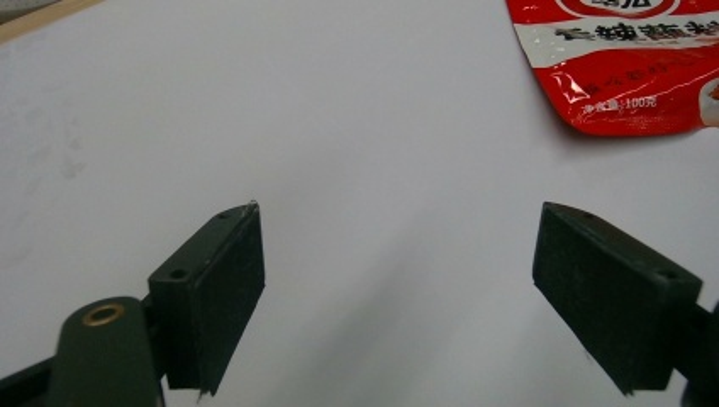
What's the depth to the surface at (341, 190) (mm)? -> 196mm
At which pixel can you see the red sachet, and how far away, in mm? -> (621, 63), 211mm
At what distance from the camera does the surface at (11, 326) appear (mm)? -> 166mm
